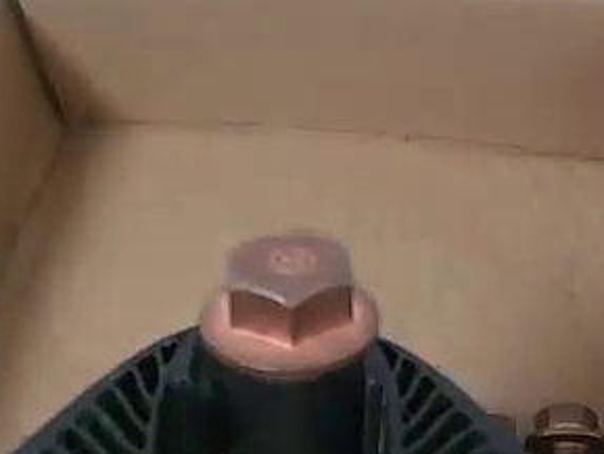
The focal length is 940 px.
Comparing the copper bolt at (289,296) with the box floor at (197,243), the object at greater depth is the box floor.
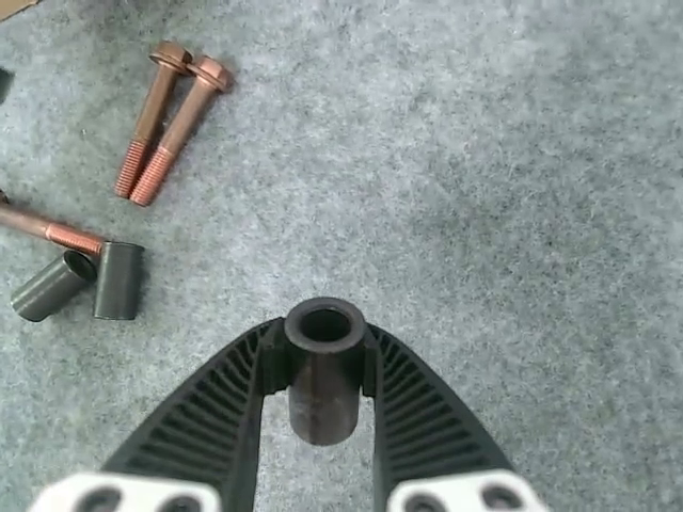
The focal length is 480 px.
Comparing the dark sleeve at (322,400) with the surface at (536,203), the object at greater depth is the surface at (536,203).
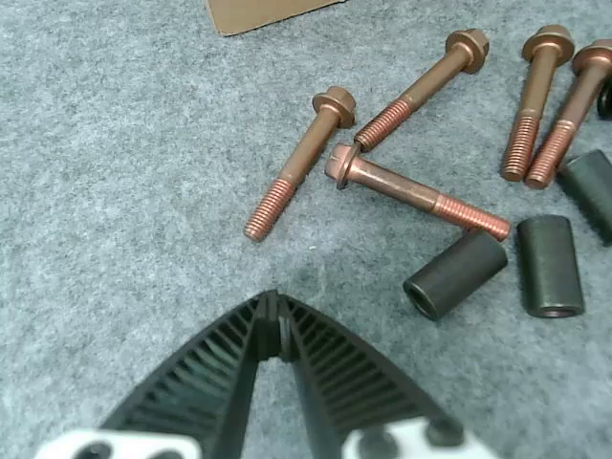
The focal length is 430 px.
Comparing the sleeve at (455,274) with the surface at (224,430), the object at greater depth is the sleeve at (455,274).
